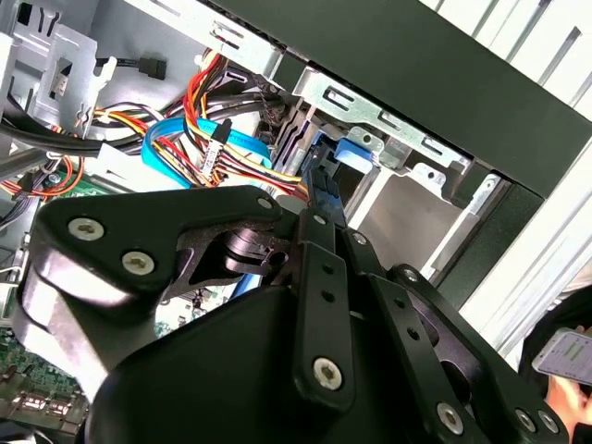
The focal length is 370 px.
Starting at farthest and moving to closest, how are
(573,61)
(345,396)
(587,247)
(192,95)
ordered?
(587,247)
(573,61)
(192,95)
(345,396)

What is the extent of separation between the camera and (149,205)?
0.087 metres

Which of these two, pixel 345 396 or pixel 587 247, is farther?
pixel 587 247

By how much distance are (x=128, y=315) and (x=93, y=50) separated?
0.709 ft

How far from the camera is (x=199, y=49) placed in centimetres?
27.9

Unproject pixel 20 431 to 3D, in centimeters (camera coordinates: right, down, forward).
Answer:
(-23.9, 18.4, 31.6)

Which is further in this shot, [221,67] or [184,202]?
[221,67]

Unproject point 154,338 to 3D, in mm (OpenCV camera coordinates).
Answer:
(-27, 23, 71)

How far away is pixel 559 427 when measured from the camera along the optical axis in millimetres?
82

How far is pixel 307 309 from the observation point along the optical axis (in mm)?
77

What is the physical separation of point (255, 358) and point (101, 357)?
27 mm

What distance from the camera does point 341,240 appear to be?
135mm

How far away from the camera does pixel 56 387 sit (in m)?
0.367

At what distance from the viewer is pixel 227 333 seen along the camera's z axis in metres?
0.072

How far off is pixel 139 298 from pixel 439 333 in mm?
85

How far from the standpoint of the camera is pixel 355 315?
9.6 cm

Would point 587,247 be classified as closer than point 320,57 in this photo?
No

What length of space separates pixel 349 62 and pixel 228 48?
0.044m

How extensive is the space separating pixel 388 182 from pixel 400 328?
22.8cm

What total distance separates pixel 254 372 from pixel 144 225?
0.040 metres

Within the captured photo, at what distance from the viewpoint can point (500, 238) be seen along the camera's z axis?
0.166 m

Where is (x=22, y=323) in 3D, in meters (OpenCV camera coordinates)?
(-0.058, 0.022, 0.077)

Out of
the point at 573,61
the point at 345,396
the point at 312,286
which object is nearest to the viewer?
the point at 345,396
